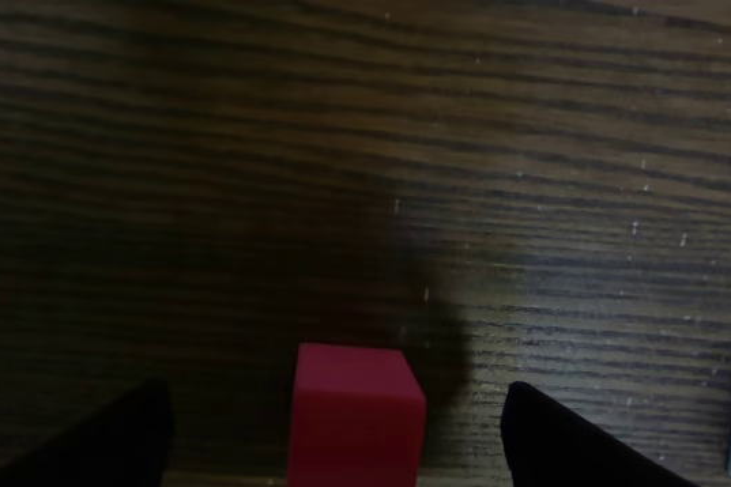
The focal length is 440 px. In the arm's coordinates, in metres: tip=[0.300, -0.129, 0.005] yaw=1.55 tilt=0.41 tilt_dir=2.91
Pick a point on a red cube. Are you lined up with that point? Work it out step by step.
Red cube: pixel (355, 434)
Where the gripper would land: (333, 409)
Gap right in the picture ≈ 0.004 m
Gap up in the picture ≈ 0.000 m
Picture right, in the arm's axes = (cos(yaw), sin(yaw)) = (cos(1.55), sin(1.55)) = (0.021, 1.000)
Picture up, in the arm's axes = (-sin(yaw), cos(yaw)) = (-1.000, 0.021)
Move = gap right × picture right + gap up × picture up = 0.004 × (0.021, 1.000) + 0.000 × (-1.000, 0.021) = (0.000, 0.004) m
Goal = tip + move = (0.300, -0.129) + (0.000, 0.004) = (0.300, -0.125) m
Distance to move = √(0.000² + 0.004²) = 0.004 m
Lined up (within 0.02 m)? 0.004 < 0.02, so yes
